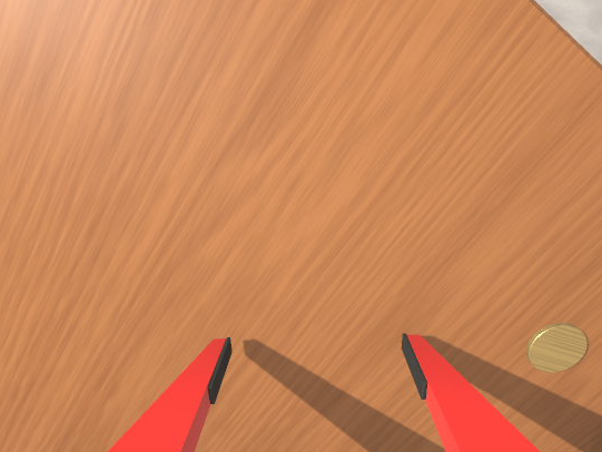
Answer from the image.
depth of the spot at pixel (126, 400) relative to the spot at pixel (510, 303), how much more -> About 2.2 centimetres
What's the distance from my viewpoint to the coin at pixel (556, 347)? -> About 11.4 centimetres
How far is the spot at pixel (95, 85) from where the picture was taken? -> About 9.8 centimetres
